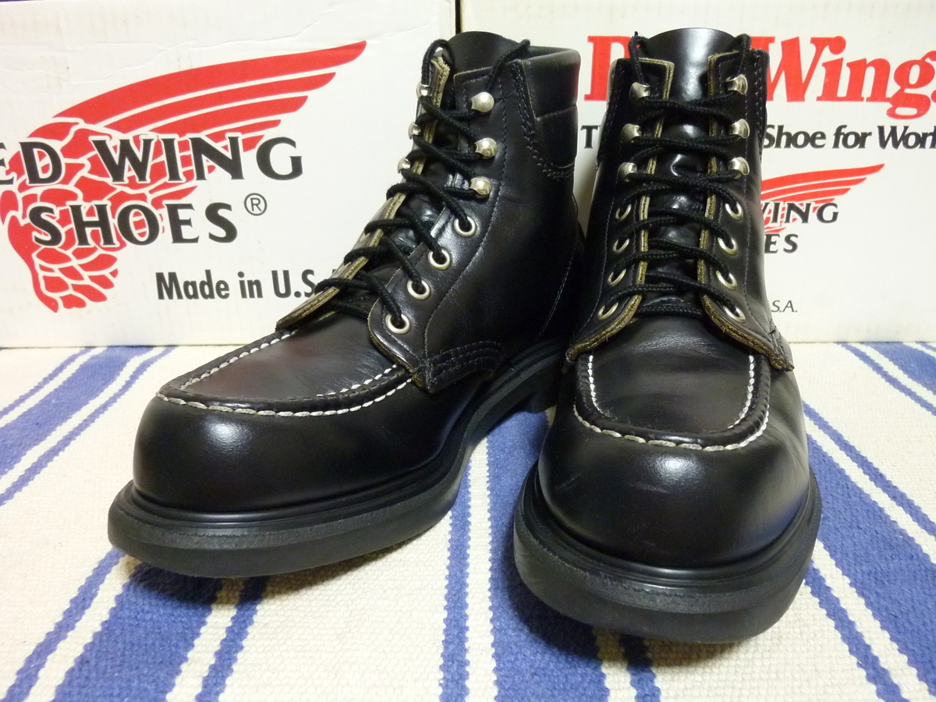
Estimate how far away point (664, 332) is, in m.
0.25
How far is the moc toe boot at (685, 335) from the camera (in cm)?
31.1
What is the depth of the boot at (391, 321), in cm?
32.0
